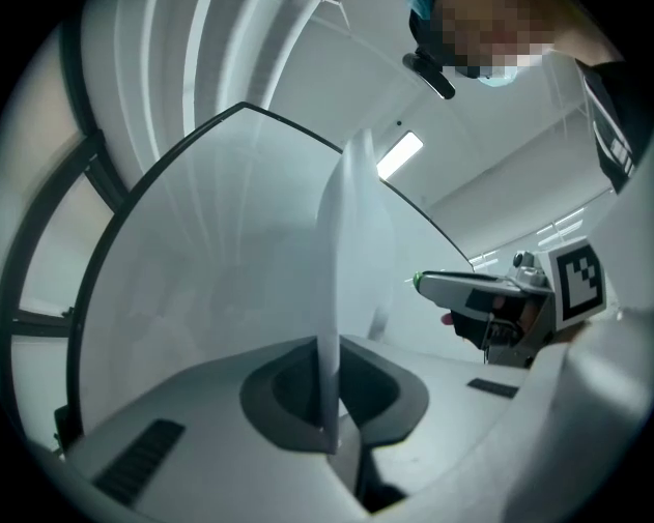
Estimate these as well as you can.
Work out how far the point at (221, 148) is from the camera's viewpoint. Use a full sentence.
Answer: The range from the camera to the point at (221, 148) is 18.0 cm.
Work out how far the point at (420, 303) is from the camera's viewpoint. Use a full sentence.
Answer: The range from the camera to the point at (420, 303) is 29.2 cm.
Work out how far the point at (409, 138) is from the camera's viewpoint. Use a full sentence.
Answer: The range from the camera to the point at (409, 138) is 110.4 cm.
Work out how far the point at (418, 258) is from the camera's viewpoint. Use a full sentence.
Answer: The range from the camera to the point at (418, 258) is 34.4 cm.
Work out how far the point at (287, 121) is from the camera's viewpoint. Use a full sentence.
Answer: The range from the camera to the point at (287, 121) is 27.7 cm.
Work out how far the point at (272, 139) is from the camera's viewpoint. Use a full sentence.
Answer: The range from the camera to the point at (272, 139) is 23.7 cm.
